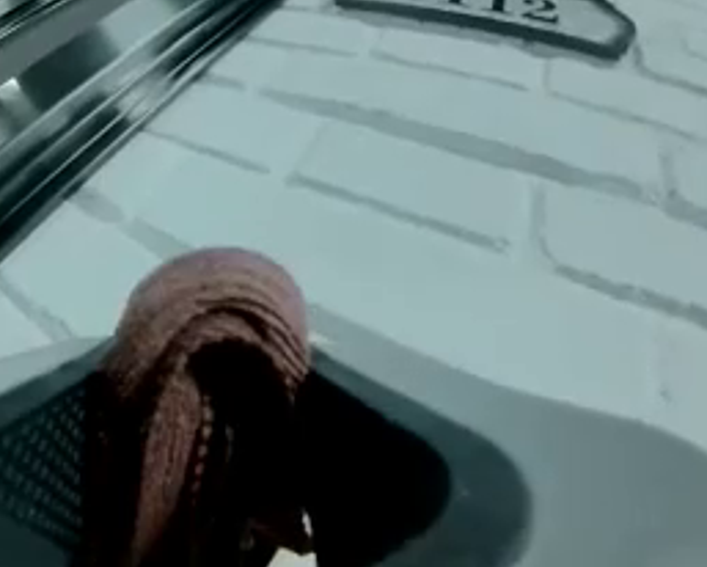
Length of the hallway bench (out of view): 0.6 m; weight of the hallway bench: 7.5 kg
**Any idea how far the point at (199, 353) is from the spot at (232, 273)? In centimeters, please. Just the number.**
1.8

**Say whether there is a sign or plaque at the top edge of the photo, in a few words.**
Yes, there is one.

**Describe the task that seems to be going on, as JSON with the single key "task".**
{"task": "unclear; possibly handling or hanging a pinkish-brown fabric-like item"}

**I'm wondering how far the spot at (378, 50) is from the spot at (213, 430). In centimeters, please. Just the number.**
28.2

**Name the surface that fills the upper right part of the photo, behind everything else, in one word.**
Wall

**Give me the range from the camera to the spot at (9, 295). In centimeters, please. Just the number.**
16.7

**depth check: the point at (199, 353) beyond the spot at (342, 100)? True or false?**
false

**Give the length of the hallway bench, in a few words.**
0.6 m

